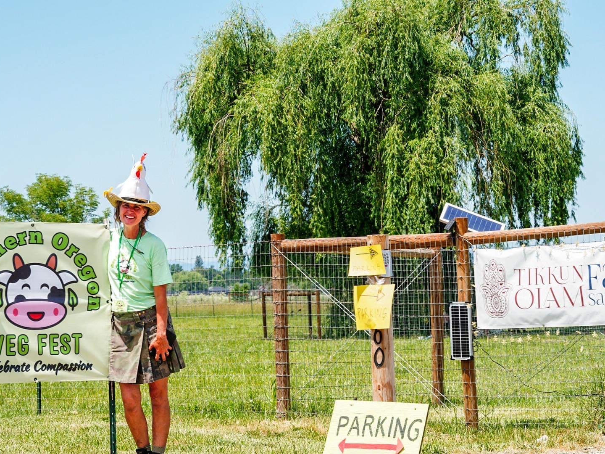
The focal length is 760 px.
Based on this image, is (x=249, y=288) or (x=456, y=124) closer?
(x=249, y=288)

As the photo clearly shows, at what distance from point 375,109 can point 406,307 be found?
30.6 feet

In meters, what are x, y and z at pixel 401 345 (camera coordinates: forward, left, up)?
(8.35, -1.09, -1.31)

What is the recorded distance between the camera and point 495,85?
1698cm

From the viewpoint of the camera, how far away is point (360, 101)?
16.7m

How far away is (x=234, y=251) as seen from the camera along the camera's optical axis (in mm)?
17396

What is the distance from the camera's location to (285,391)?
7.43 m

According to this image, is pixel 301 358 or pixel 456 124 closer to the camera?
pixel 301 358

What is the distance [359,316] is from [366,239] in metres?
1.36

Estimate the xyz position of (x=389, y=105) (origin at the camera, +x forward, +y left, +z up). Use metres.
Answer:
(16.91, -1.94, 2.71)

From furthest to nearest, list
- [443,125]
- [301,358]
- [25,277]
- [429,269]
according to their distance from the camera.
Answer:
[443,125], [301,358], [429,269], [25,277]

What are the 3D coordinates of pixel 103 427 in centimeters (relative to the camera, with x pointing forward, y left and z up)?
(727, 188, -189)

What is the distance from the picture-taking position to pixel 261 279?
785 cm

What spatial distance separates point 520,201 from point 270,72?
6.76m

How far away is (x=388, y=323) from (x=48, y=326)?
245cm

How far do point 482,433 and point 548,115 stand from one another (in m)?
12.9

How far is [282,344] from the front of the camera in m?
7.51

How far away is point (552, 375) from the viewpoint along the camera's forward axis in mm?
8837

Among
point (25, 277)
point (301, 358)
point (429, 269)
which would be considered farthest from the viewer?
point (301, 358)

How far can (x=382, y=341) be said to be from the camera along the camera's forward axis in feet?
18.3

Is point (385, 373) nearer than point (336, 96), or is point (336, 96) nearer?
point (385, 373)

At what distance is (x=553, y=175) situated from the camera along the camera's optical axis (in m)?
17.3

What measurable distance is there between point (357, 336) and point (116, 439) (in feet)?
18.3
